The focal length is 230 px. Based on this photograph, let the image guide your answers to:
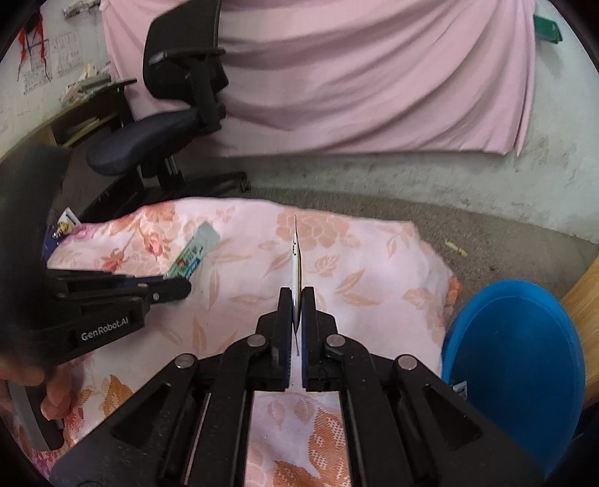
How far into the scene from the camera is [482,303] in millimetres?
177

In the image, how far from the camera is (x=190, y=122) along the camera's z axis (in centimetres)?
53.2

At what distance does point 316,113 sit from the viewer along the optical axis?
77.0cm

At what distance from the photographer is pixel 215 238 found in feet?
0.672

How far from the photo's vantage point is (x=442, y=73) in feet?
1.705

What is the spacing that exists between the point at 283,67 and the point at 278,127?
0.250m

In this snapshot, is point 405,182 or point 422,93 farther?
point 405,182

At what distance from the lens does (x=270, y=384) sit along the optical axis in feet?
0.218

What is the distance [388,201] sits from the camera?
102.9 centimetres

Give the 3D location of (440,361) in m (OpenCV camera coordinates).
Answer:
(0.103, 0.087, 0.122)

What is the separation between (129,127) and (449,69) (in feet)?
3.895

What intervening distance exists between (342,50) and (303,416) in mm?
899

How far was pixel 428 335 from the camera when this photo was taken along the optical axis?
13.3 cm

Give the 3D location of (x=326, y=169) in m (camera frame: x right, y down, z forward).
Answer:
(0.143, -0.314, 1.014)

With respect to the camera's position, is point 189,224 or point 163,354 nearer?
point 163,354

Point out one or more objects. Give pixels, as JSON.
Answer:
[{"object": "white wrapper", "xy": [295, 262]}]

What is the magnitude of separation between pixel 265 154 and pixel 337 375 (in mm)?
962
